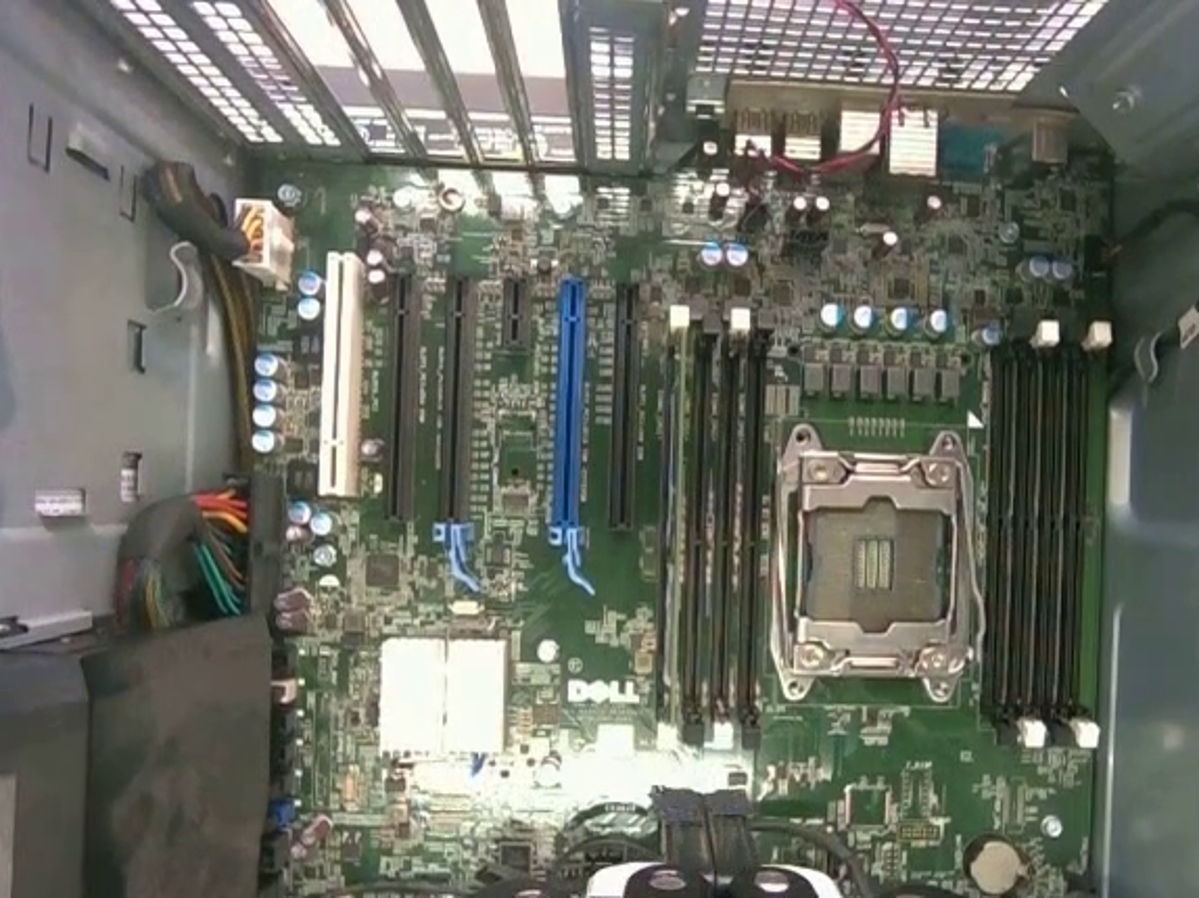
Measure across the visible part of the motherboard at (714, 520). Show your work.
True size ≈ 30.5 cm
Edges: (291, 507), (1097, 533)
Size in the image = √((1097 − 291)² + (533 − 507)²) = 806 px
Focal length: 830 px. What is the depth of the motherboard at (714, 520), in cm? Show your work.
Depth = focal length × true size / size in the image = 830 × 30.5 / 806 = 31.4 cm
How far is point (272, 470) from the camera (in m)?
0.30
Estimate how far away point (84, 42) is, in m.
0.21
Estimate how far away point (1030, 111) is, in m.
0.29
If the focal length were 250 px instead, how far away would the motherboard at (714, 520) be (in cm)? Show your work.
Depth = focal length × true size / size in the image = 250 × 30.5 / 806 = 9.5 cm
